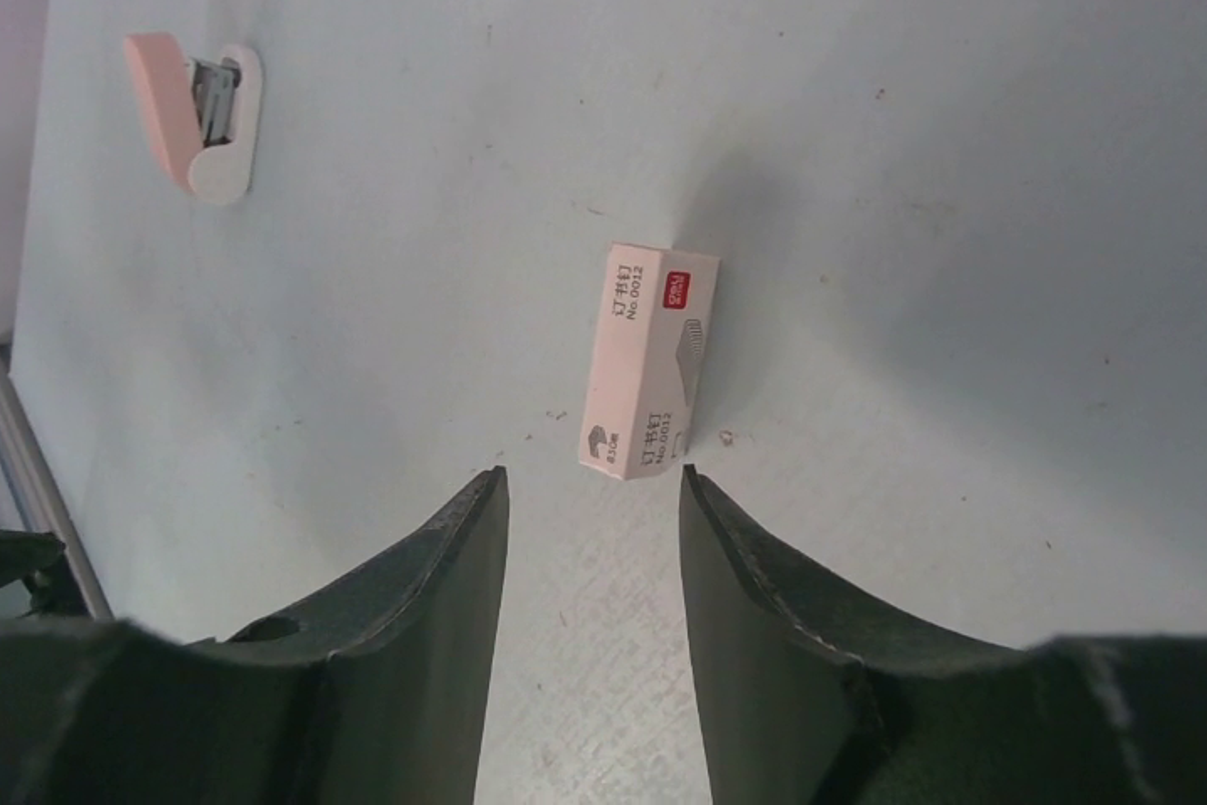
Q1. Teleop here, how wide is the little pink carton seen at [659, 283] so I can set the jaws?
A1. 1.1 in

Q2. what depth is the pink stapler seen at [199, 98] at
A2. 11.9 in

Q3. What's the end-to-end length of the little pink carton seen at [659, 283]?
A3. 2.1 in

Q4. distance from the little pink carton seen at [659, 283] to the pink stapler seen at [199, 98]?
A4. 9.9 in

